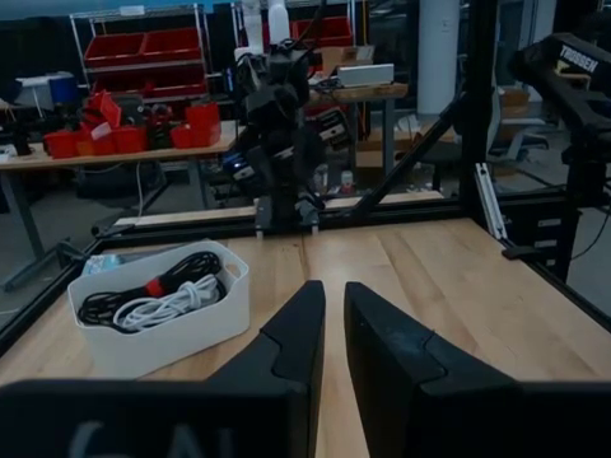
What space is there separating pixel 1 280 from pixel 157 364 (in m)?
2.593

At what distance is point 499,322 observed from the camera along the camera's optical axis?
496 millimetres

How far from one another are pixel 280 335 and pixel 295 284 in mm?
546

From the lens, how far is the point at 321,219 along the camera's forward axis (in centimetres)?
80.6

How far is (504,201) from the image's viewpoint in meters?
0.816

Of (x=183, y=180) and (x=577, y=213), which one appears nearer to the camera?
(x=577, y=213)

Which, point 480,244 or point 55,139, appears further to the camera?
point 55,139

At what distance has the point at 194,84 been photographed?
3528 mm

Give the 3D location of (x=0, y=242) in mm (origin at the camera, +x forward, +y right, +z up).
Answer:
(3030, -2279, -100)

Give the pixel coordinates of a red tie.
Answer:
(157, 285)

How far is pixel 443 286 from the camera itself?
1.914 feet

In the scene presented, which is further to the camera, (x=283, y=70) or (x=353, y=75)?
(x=353, y=75)

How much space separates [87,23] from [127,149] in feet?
7.703

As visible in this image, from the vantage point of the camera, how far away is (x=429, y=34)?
5.014 meters

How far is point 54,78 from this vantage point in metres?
3.398

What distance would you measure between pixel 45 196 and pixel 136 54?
1621 millimetres

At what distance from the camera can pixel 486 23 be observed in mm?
679

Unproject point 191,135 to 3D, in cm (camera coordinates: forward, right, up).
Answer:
(208.2, -57.7, 47.3)
